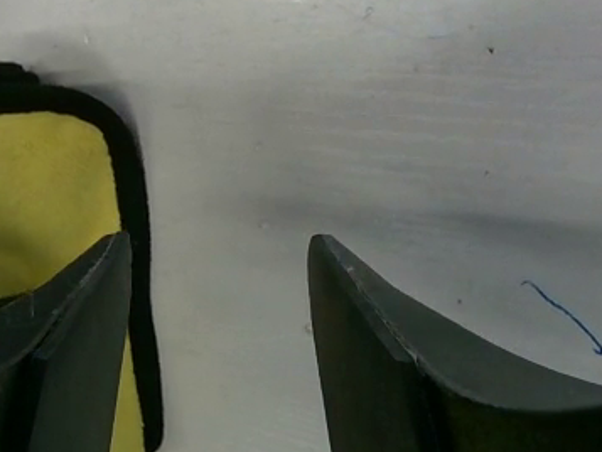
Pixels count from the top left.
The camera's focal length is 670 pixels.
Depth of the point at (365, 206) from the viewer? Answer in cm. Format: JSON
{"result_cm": 18.9}
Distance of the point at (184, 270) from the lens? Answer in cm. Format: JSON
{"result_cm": 23.4}
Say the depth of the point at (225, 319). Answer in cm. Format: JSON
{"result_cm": 23.1}
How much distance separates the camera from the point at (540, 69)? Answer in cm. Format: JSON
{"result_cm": 15.5}
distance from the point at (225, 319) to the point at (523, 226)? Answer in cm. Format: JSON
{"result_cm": 10.6}
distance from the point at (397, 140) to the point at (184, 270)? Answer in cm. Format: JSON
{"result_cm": 9.5}
